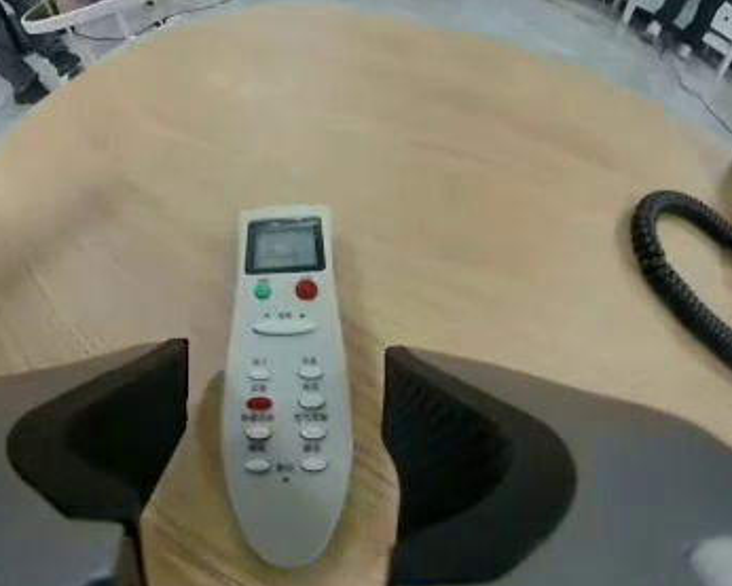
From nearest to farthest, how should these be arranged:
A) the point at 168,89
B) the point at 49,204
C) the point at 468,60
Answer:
the point at 49,204
the point at 168,89
the point at 468,60

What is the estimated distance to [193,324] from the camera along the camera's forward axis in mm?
122

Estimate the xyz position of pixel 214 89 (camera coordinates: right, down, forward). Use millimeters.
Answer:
(-108, -145, 181)

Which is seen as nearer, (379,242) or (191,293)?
(191,293)

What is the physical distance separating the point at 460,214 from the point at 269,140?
115 mm

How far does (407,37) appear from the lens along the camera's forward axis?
23.0 centimetres

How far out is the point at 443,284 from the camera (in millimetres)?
142

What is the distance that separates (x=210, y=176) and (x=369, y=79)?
13.8cm

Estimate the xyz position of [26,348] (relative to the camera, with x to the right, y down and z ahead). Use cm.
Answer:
(-15.2, 4.0, 10.3)

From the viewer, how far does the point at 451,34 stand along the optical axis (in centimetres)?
23.9

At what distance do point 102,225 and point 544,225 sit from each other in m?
0.234

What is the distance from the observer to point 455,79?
207 mm

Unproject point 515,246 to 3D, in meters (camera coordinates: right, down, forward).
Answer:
(0.072, -0.019, 0.153)

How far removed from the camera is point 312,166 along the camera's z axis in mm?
160

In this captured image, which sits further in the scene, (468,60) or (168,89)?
(468,60)

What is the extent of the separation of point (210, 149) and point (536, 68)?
28.0cm

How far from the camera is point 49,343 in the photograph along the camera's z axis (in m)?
0.106

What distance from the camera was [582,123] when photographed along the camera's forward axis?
0.657 ft

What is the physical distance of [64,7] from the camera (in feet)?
1.040

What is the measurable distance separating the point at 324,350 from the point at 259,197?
0.293ft

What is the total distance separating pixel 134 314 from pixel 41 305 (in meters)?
0.057

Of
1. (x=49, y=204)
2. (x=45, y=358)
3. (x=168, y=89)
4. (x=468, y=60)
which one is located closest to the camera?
(x=45, y=358)

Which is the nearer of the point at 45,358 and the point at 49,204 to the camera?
the point at 45,358
